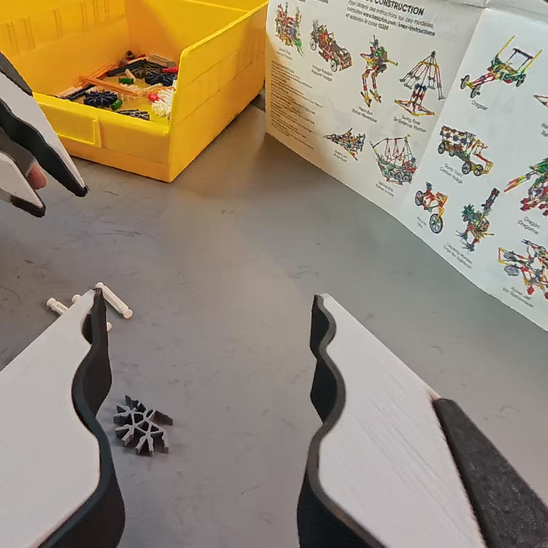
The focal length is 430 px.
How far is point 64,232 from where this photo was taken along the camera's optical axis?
0.307 meters

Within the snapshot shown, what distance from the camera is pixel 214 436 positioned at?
20.1 centimetres

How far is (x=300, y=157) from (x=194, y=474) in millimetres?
350

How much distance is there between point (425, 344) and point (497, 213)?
0.105 meters

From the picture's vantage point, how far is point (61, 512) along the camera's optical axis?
0.192 feet

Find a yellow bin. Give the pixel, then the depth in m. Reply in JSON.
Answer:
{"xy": [132, 143], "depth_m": 0.351}

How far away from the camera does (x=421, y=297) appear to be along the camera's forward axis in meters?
0.319

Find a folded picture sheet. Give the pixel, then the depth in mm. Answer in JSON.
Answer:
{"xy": [535, 104], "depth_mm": 293}

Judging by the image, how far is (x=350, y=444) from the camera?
0.260ft

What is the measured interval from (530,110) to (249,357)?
0.716 feet

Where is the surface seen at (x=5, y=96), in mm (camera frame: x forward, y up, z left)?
(233, 93, 146)

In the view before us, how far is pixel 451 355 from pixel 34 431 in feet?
0.838

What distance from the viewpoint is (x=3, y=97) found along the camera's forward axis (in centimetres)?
23.2

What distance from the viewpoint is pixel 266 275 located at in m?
0.309

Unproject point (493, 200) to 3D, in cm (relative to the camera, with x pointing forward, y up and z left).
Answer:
(32.2, 4.2, -14.0)

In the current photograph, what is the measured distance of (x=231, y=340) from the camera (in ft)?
0.833

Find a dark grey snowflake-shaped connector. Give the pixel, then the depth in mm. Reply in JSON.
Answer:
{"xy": [141, 424], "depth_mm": 195}
